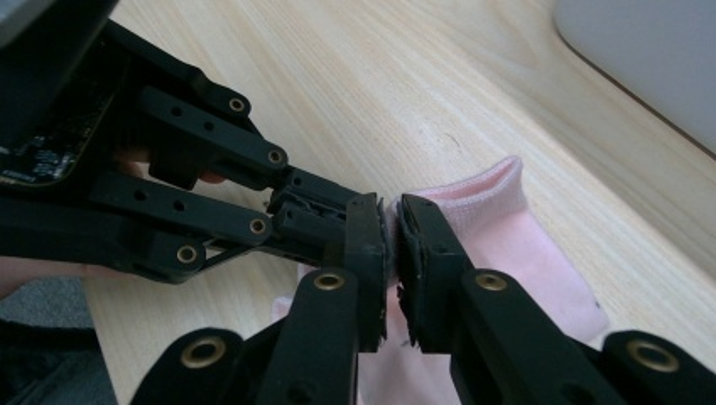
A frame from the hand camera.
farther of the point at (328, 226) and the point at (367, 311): the point at (328, 226)
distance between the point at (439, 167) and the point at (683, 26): 98 millimeters
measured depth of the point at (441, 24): 198 millimeters
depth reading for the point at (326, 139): 178 millimeters
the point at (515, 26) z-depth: 191 millimeters
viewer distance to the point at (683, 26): 130 millimeters
